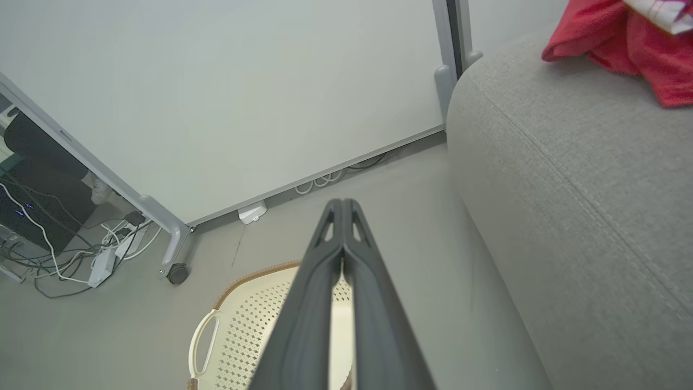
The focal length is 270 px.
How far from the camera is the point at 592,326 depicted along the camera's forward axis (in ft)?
0.579

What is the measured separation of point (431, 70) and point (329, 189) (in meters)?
0.456

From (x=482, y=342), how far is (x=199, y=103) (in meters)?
0.790

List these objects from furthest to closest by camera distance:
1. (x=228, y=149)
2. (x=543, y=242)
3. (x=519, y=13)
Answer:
1. (x=228, y=149)
2. (x=519, y=13)
3. (x=543, y=242)

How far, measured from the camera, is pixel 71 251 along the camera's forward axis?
1.348 meters

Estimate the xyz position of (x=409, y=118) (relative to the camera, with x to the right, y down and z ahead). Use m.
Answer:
(0.183, -0.210, 0.728)

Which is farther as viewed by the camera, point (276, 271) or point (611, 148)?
point (276, 271)

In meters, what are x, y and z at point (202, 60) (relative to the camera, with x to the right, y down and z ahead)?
(-0.319, -0.303, 0.586)

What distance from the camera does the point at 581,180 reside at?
0.199 meters

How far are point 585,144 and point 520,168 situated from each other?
0.183 feet

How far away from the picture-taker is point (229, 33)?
21.94 inches

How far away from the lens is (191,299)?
0.769 meters

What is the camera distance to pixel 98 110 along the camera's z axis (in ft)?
2.091

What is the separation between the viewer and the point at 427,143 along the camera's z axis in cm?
84.3

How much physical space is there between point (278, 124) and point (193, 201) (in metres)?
0.409

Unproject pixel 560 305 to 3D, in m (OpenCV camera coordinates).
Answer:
(0.181, 0.093, 0.211)

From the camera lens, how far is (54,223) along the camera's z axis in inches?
54.16

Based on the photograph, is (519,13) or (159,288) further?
(159,288)

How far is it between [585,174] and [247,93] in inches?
25.99

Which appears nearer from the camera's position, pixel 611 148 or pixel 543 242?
pixel 611 148

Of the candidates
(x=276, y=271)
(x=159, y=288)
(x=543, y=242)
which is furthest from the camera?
(x=159, y=288)

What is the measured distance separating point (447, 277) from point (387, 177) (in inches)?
14.21

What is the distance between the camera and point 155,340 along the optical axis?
0.709 metres
